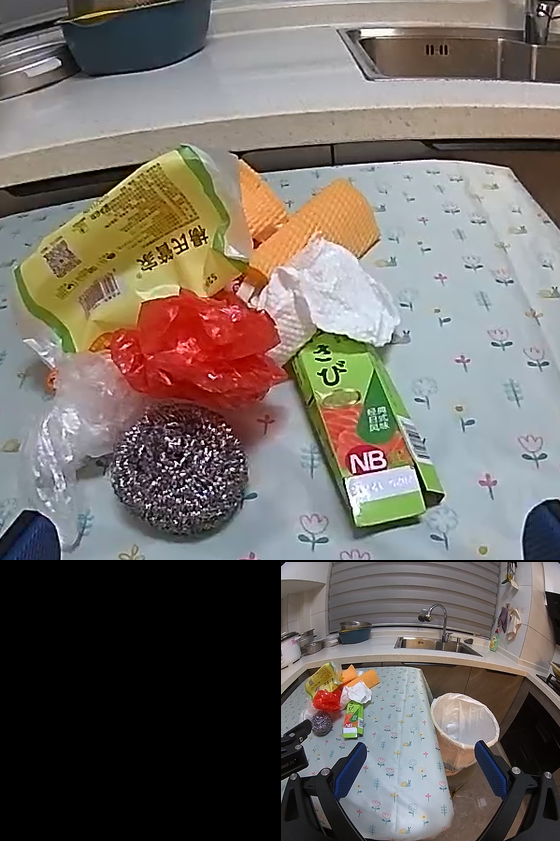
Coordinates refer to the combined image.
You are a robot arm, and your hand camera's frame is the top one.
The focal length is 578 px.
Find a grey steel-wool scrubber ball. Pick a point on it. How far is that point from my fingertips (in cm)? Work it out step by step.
Where the fingertips would meet: pixel (286, 491), depth ≈ 13.1 cm
Grey steel-wool scrubber ball: pixel (179, 474), depth ≈ 28.3 cm
Forward = object depth - fingertip depth = 28.3 - 13.1 = 15.2 cm
Right of the fingertips ≈ -5.4 cm
Down from the fingertips ≈ 3.2 cm
Total distance = sqrt(forward^2 + right^2 + down^2) = sqrt(15.2^2 + (-5.4)^2 + 3.2^2) = 16.4 cm
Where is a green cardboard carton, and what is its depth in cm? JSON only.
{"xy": [365, 432], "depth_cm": 30.8}
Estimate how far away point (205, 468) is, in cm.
28.4
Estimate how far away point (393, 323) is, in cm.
38.1
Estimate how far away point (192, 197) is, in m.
0.336
